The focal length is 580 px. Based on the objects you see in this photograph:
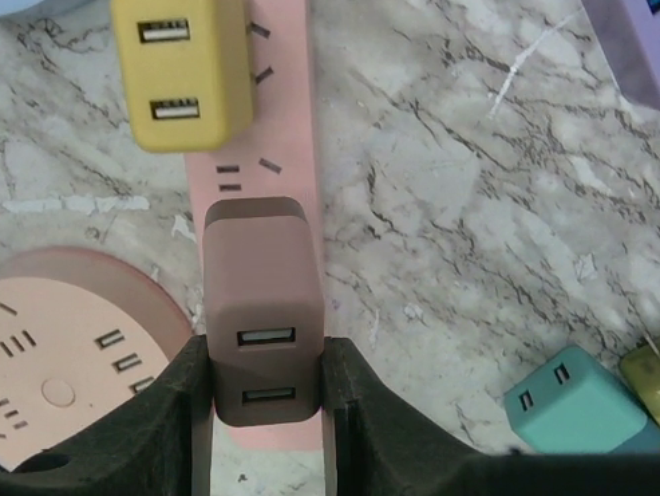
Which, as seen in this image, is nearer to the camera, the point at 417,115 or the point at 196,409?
the point at 196,409

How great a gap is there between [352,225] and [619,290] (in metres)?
0.108

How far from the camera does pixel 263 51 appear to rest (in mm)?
179

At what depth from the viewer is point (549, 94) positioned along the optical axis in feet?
0.678

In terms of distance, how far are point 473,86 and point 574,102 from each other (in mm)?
36

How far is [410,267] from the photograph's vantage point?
9.20 inches

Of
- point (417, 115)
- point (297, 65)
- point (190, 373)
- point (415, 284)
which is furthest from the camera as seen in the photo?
point (415, 284)

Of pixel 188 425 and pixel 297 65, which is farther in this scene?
pixel 297 65

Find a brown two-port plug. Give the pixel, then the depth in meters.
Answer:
[264, 300], 0.121 meters

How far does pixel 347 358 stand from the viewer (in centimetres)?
12.1

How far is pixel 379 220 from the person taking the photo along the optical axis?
0.744 feet

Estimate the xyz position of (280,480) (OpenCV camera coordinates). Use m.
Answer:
(-0.025, 0.114, 0.280)

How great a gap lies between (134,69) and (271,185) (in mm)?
66

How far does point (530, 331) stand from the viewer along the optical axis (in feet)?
0.791

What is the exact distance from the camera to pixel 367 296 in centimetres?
23.9

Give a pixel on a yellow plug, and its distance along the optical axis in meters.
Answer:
(181, 63), 0.138 meters

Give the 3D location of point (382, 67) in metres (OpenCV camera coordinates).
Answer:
(0.018, -0.063, 0.206)

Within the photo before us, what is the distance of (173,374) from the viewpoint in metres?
0.110

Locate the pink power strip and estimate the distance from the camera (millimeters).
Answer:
[285, 118], 186 millimeters

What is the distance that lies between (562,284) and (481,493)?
0.703 feet
